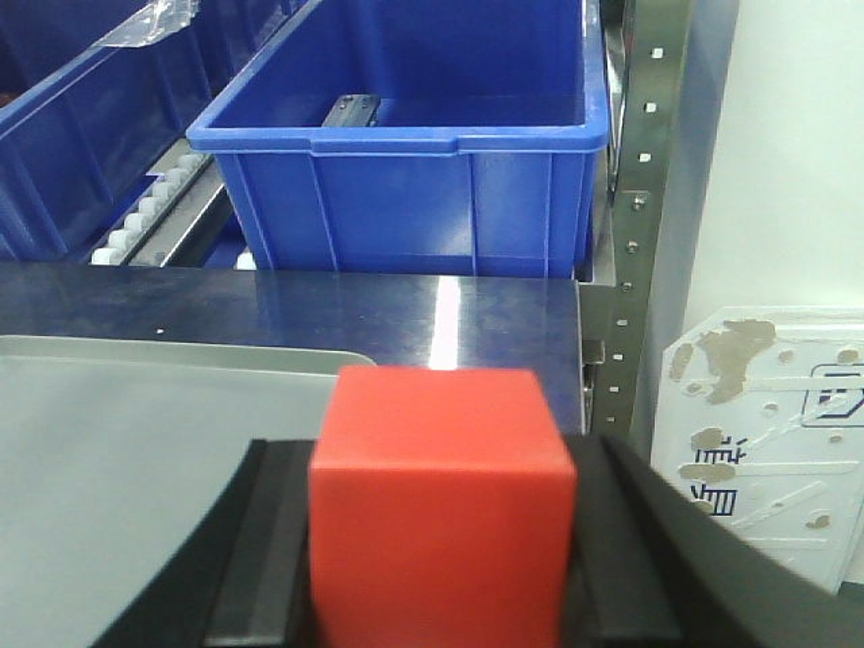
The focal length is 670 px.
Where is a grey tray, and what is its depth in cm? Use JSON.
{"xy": [107, 444], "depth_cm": 44.1}
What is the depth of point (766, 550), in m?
1.003
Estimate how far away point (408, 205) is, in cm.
58.2
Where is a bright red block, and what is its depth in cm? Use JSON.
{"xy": [440, 513], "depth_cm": 8.3}
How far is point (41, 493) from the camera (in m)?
0.410
